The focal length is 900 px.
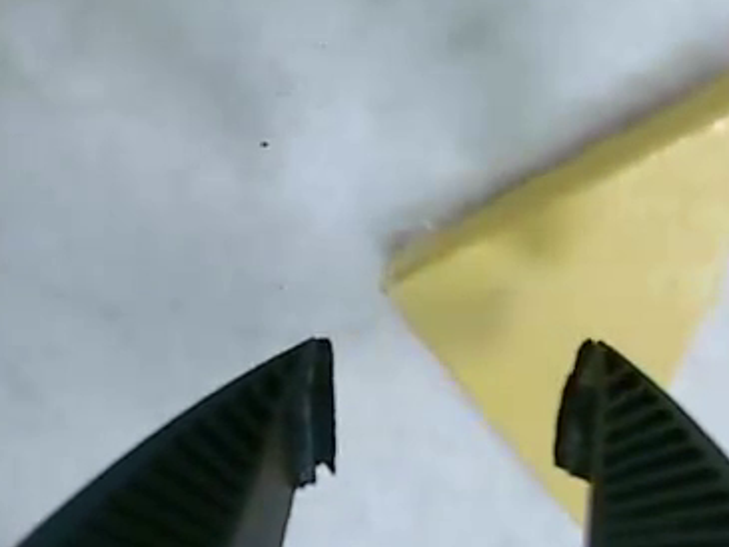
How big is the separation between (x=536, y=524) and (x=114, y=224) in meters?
0.108

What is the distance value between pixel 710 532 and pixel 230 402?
0.184ft

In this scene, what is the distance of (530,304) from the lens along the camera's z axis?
158mm

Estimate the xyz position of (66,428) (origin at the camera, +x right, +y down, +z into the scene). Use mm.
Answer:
(-64, 33, 195)

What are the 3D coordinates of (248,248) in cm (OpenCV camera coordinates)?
(-2.1, -0.4, 16.3)

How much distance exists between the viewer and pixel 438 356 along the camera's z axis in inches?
6.55

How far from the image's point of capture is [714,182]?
140 millimetres

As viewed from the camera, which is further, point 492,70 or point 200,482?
point 492,70

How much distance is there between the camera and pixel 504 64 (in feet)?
0.450

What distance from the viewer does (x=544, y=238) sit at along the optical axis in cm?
14.9

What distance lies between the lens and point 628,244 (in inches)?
5.84

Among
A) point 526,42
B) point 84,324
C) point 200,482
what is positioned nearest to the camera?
point 200,482

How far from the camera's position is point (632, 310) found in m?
0.156

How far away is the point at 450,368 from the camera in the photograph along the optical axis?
168 millimetres

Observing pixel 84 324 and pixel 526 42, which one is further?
pixel 84 324

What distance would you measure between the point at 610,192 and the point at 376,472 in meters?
0.082

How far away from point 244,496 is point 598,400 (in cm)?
4.6

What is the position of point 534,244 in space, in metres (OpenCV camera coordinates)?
(0.028, -0.005, 0.150)

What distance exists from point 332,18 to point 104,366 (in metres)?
0.088

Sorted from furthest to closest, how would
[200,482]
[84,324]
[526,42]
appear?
[84,324]
[526,42]
[200,482]

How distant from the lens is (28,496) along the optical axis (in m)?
0.210

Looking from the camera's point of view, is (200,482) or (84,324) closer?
(200,482)

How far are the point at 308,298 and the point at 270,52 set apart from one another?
0.157 feet
